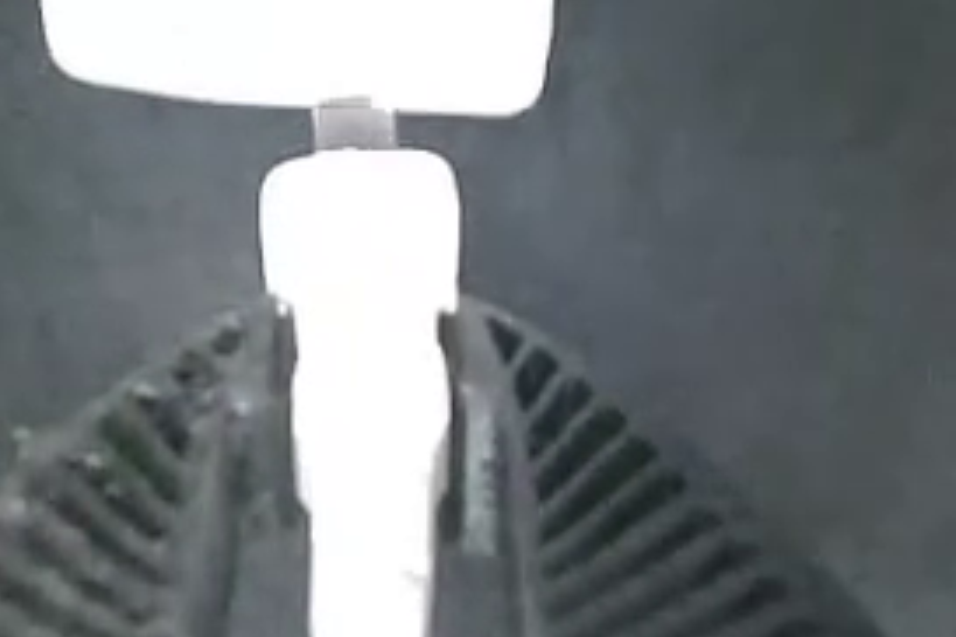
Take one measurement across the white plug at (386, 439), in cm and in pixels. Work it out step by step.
Actual size ≈ 1.2 cm
Opposite edges: (292, 439), (446, 439)
Size in the image = 446 - 292 = 154 px
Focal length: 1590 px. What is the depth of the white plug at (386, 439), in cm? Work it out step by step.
Distance = focal length * actual size / size in the image = 1590 * 1.2 / 154 = 12.4 cm
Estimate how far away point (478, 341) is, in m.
0.124
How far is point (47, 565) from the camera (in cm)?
9.6
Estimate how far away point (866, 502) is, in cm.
20.2
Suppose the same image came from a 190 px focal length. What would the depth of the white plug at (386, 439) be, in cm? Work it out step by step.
Distance = focal length * actual size / size in the image = 190 * 1.2 / 154 = 1.5 cm
